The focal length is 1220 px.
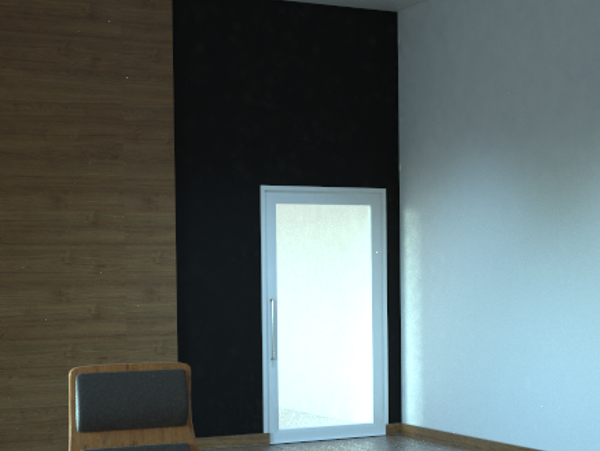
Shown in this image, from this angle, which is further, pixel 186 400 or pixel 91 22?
pixel 91 22

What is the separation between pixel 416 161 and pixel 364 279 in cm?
111

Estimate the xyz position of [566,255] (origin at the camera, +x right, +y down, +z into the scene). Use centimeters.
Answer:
(190, 21, 866)

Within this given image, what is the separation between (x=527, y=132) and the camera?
9.10 meters

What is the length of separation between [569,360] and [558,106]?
71.8 inches

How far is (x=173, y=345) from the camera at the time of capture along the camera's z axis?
967 centimetres

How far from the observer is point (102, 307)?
9.43m

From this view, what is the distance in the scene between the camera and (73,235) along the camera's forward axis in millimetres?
9356

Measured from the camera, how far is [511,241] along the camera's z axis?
30.4 ft

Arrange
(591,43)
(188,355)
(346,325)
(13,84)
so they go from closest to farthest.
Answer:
(591,43), (13,84), (188,355), (346,325)

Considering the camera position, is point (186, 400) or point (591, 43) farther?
point (591, 43)

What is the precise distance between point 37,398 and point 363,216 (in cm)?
323

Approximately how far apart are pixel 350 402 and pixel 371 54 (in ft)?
9.92

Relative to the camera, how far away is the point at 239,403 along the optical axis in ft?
32.8

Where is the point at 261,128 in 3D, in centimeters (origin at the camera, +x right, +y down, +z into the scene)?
(-32, -80, 1020)

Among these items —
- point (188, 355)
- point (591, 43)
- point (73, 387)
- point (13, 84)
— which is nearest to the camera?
point (73, 387)

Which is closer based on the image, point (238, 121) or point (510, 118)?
point (510, 118)

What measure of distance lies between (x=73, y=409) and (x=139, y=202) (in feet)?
19.3

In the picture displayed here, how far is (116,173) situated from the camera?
9.53 metres

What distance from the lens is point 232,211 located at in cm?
1005

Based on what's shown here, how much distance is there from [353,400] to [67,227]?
9.62 ft

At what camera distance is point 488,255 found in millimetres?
9531

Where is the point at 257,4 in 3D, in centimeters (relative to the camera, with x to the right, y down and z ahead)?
(-35, -182, 1023)
